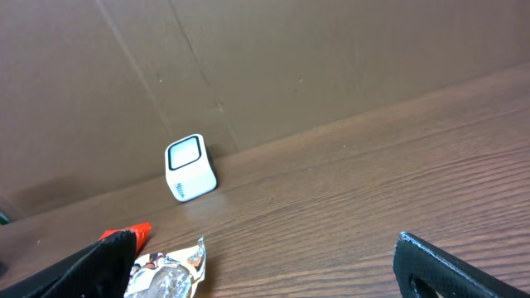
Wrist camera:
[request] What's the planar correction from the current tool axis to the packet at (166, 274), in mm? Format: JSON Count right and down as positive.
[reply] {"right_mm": -119, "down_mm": 206}
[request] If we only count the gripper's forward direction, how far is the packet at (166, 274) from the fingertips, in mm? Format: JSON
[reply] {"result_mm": 161}
